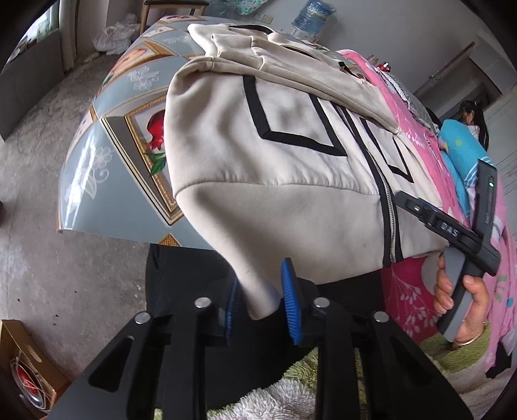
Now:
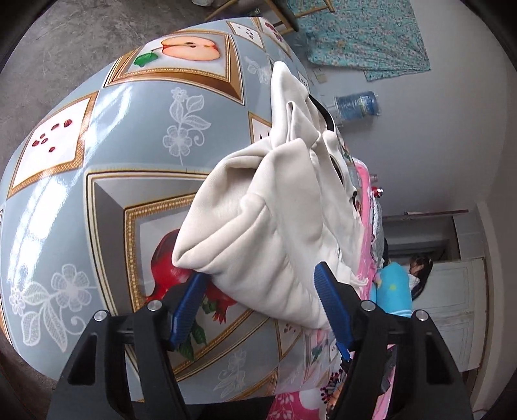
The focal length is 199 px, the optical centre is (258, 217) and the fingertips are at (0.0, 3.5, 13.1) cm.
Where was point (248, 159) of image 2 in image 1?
[190, 66]
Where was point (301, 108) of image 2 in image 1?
[224, 33]
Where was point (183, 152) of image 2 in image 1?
[147, 86]
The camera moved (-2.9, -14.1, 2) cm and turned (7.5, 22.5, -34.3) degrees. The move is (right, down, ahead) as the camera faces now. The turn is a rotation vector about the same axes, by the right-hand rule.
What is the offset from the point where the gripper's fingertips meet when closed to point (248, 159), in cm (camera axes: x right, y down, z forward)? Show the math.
Same point in image 1: (190, 66)
Lens distortion: too large to triangulate
Depth: about 14.8 cm
Right of the camera: about -0.8 cm
Down from the camera: about -4.5 cm
From the fingertips = (right, down, depth) - fingertips = (-0.8, -4.5, 14.8) - (0.0, 3.5, 13.1) = (-0.8, -8.0, 1.7) cm
Between the fingers? no
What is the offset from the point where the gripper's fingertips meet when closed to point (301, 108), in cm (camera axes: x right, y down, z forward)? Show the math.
Same point in image 1: (224, 33)
Lens distortion: too large to triangulate
Depth: about 26.0 cm
Right of the camera: about 6.4 cm
Down from the camera: about -16.3 cm
From the fingertips = (right, down, depth) - fingertips = (6.4, -16.3, 26.0) - (0.0, 3.5, 13.1) = (6.4, -19.8, 12.9) cm
Between the fingers? no
